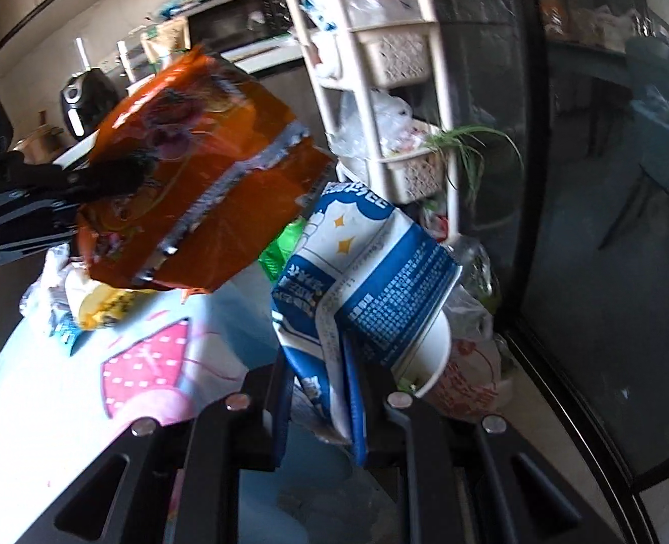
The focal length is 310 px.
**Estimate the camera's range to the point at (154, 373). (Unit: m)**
0.243 m.

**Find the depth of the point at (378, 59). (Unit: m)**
0.501 m.

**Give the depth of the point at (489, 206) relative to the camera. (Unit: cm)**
66.8 cm.

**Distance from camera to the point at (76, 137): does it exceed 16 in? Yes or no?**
Yes.

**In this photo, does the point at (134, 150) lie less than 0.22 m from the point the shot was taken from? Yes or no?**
Yes.

